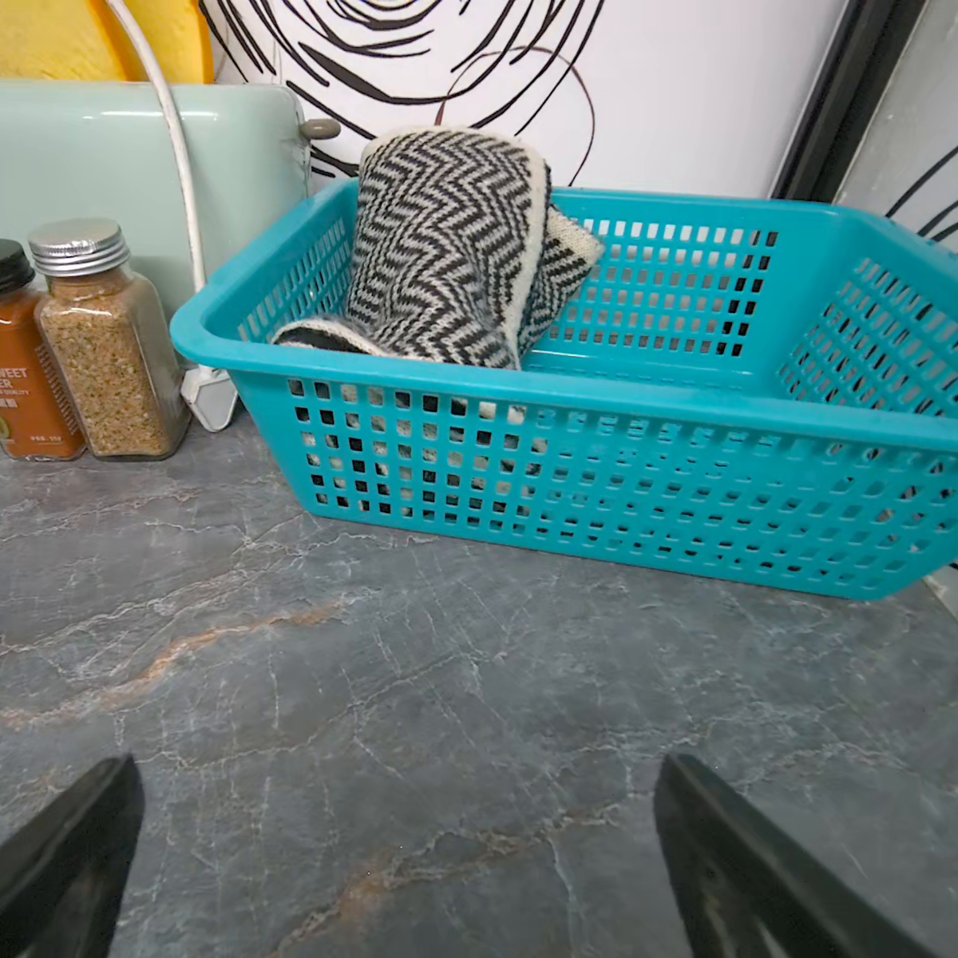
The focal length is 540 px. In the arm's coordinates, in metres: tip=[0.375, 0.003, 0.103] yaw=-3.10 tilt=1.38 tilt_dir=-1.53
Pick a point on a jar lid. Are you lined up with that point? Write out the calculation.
Jar lid: at (77, 247)
Where the gripper would land if lowered vertically: (409, 956)
Offset right in the image ≈ -0.153 m
Offset up in the image ≈ 0.213 m
Image right, in the arm's axes = (cos(yaw), sin(yaw)) = (cos(-3.10), sin(-3.10)) = (-0.999, -0.042)
Image up, in the arm's axes = (-sin(yaw), cos(yaw)) = (0.042, -0.999)
Move = offset right × image right + offset up × image up = -0.153 × (-0.999, -0.042) + 0.213 × (0.042, -0.999) = (0.162, -0.206) m
Target = tip + move = (0.375, 0.003) + (0.162, -0.206) = (0.537, -0.203) m
Length of the move = √(0.162² + (-0.206)²) = 0.262 m
Lined up (within 0.02 m)? 0.262 ≥ 0.02, so no
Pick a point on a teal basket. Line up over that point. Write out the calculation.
Teal basket: at (790, 384)
Where the gripper would land if lowered vertically: (409, 956)
Offset right in the image ≈ 0.253 m
Offset up in the image ≈ 0.274 m
Image right, in the arm's axes = (cos(yaw), sin(yaw)) = (cos(-3.10), sin(-3.10)) = (-0.999, -0.042)
Image up, in the arm's axes = (-sin(yaw), cos(yaw)) = (0.042, -0.999)
Move = offset right × image right + offset up × image up = 0.253 × (-0.999, -0.042) + 0.274 × (0.042, -0.999) = (-0.241, -0.284) m
Target = tip + move = (0.375, 0.003) + (-0.241, -0.284) = (0.134, -0.281) m
Length of the move = √((-0.241)² + (-0.284)²) = 0.372 m
Lined up to begin with (within 0.02 m)? 0.372 ≥ 0.02, so no
